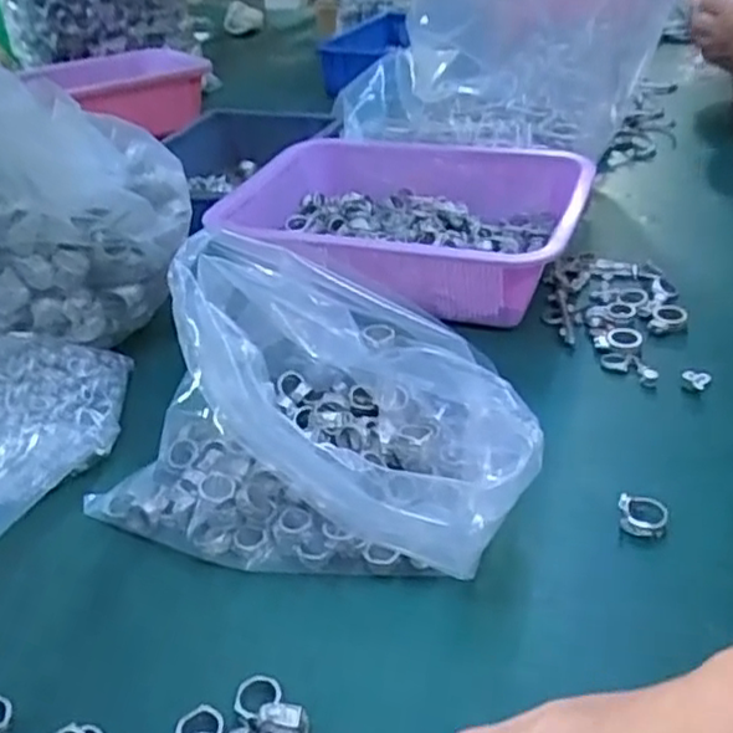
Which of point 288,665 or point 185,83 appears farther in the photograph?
point 185,83

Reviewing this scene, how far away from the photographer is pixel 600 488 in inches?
18.47

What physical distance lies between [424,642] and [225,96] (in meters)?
1.056

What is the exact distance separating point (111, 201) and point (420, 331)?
234 millimetres

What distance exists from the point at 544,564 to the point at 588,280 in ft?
1.029

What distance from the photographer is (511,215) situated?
724mm

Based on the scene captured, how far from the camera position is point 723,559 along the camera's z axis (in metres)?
0.428

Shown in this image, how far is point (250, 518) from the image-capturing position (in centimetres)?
46.0

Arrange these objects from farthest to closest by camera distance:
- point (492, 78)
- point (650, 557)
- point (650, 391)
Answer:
1. point (492, 78)
2. point (650, 391)
3. point (650, 557)

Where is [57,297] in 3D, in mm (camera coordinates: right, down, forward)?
(-224, -50, 568)

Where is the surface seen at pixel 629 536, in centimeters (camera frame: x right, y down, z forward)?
(15.0, 9.7, 44.7)

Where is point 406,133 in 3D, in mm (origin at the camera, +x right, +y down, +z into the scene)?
(40, -233, 785)

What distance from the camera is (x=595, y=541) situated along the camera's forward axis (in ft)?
1.470

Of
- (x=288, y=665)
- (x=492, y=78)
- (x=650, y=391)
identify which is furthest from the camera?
(x=492, y=78)

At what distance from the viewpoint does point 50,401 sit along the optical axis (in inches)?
21.10

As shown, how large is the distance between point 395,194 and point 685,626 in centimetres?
50.8

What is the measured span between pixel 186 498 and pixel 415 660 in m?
0.168

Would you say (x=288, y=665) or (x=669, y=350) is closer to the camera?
(x=288, y=665)

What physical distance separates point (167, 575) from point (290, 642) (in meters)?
0.089

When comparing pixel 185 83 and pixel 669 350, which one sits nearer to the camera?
pixel 669 350

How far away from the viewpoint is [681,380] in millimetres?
551

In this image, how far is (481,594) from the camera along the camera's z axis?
16.63 inches

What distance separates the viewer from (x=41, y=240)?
1.770 ft
